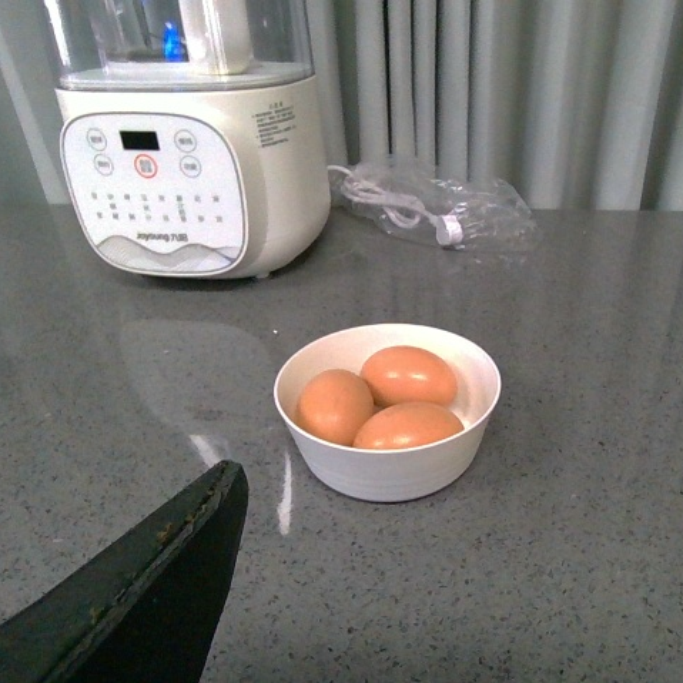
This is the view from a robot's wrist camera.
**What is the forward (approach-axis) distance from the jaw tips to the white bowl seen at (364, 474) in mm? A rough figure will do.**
127

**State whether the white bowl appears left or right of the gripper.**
left

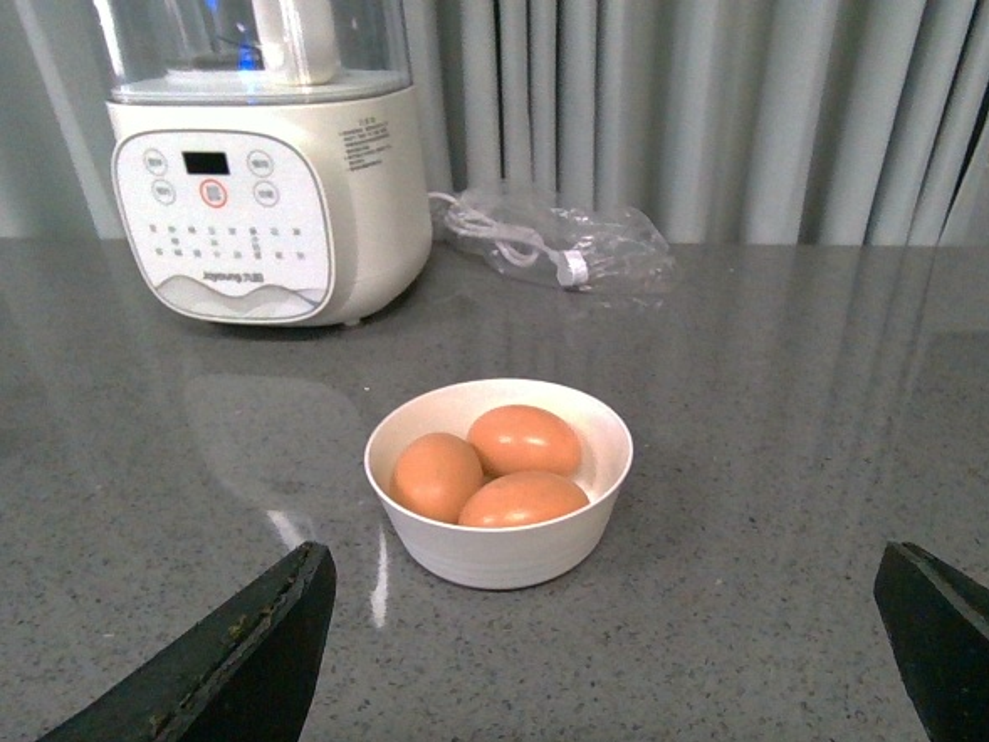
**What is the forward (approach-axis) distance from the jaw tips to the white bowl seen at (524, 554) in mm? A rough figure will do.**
126

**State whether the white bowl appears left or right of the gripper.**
left

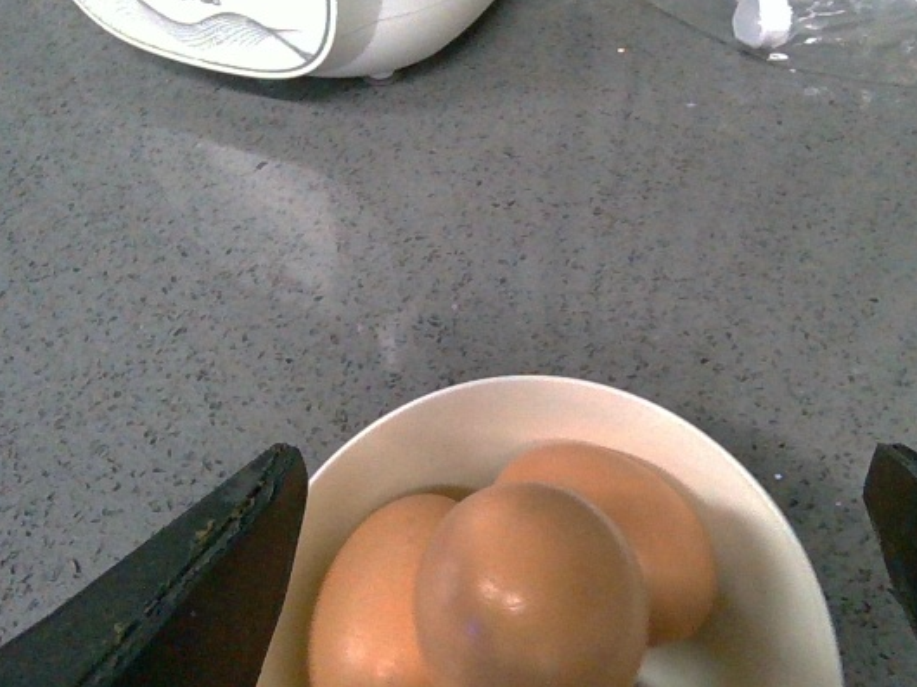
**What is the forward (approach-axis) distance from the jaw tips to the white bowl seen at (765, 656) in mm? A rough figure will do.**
13

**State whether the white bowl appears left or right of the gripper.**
right

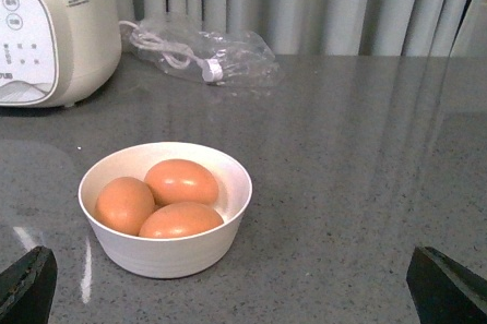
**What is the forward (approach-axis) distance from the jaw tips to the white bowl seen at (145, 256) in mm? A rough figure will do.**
126

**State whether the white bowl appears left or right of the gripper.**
left

